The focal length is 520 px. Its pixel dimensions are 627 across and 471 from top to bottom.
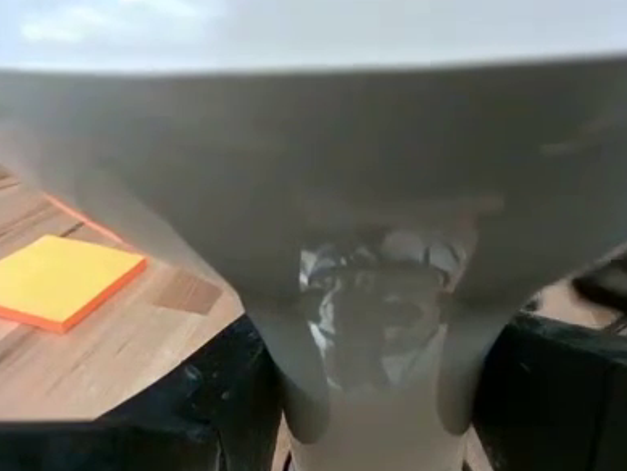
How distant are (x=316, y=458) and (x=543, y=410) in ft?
0.12

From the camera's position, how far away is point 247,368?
0.07m

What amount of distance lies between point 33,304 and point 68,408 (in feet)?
0.26

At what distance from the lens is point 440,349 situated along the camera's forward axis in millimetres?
71

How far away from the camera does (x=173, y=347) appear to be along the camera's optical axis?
252 millimetres

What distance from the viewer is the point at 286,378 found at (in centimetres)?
8.1

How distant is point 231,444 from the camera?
0.06m

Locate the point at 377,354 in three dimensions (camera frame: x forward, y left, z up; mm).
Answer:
(70, -8, -16)

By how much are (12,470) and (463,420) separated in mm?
72

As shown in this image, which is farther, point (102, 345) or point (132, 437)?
point (102, 345)

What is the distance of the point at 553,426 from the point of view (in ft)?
0.23

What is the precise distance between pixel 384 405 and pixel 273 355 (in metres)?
0.02

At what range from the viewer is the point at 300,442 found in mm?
90

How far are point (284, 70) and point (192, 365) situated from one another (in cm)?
4.7

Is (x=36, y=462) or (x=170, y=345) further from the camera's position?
(x=170, y=345)

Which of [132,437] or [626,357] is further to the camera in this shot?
[626,357]

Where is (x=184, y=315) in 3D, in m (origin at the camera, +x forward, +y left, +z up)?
(0.276, 0.069, -0.042)

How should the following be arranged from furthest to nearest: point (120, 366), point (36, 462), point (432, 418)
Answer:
point (120, 366) → point (432, 418) → point (36, 462)

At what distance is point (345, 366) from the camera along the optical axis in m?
0.07

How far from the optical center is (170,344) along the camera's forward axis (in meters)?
0.26

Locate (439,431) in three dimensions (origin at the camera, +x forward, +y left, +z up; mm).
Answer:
(85, -20, -32)

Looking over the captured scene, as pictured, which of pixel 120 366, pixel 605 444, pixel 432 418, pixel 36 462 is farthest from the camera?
pixel 120 366

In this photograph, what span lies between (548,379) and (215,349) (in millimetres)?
48
